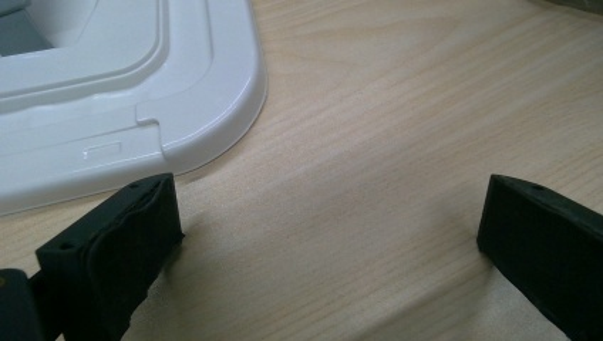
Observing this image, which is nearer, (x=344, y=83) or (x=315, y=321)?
(x=315, y=321)

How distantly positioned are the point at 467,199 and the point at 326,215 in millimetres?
48

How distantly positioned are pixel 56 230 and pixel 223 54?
0.08 m

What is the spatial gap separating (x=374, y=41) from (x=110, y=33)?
11.0 centimetres

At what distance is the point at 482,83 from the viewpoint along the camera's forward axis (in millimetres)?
126

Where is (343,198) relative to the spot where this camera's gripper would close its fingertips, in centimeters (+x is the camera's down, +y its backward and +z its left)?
(0.2, 0.9, -0.4)

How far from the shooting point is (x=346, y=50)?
134 millimetres

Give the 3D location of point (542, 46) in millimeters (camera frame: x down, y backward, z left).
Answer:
(-55, -135, -106)

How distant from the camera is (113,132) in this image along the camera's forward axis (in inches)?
4.02

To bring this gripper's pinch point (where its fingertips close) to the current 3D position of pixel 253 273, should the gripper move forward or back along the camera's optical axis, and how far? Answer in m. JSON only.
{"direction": "back", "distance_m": 0.020}

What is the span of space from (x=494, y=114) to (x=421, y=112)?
2.8 cm

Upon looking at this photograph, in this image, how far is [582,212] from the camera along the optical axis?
0.207ft

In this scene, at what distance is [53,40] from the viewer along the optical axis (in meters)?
0.12

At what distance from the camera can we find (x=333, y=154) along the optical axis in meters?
0.11

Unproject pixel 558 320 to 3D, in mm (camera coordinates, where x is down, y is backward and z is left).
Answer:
(32, -65, -54)

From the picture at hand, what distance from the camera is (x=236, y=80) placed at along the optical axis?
0.11 m

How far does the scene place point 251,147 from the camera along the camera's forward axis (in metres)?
0.11

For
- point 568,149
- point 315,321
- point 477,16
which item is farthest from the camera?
point 477,16

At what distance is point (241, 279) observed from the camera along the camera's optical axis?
9.3 cm

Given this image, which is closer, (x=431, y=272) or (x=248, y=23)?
(x=431, y=272)

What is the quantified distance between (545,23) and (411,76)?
74 mm

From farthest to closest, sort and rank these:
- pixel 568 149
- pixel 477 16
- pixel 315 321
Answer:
pixel 477 16 → pixel 568 149 → pixel 315 321

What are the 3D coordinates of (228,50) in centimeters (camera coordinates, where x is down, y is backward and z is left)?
(-4.6, -11.7, 2.8)

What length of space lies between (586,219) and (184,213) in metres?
0.10

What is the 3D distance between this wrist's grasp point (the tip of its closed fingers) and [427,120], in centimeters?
4.7

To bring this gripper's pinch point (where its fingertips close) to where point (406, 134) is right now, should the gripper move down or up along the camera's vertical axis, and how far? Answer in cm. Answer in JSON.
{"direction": "up", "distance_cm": 2.1}
